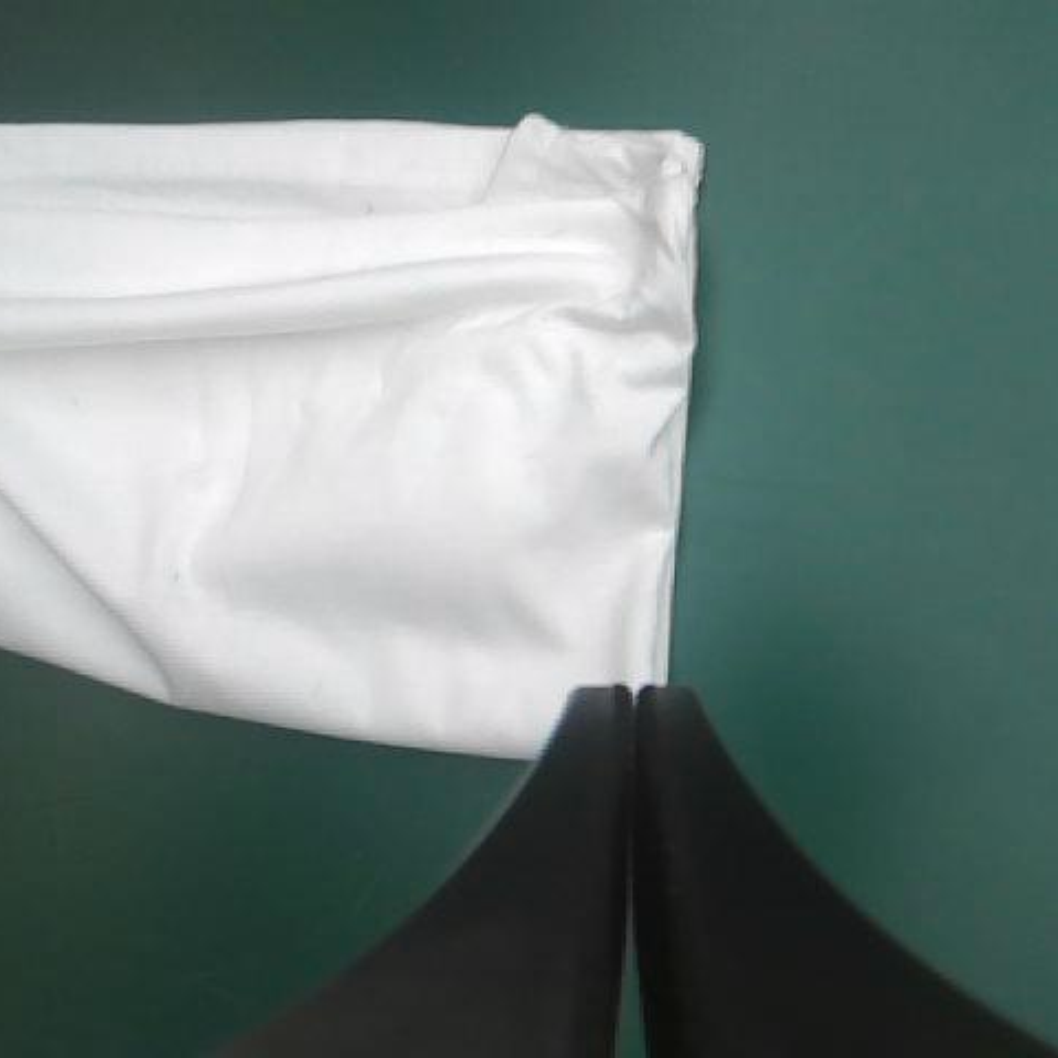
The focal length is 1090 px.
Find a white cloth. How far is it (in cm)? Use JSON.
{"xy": [300, 408], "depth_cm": 35.4}
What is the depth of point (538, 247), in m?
0.359
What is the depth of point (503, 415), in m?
0.349
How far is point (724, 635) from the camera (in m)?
0.329
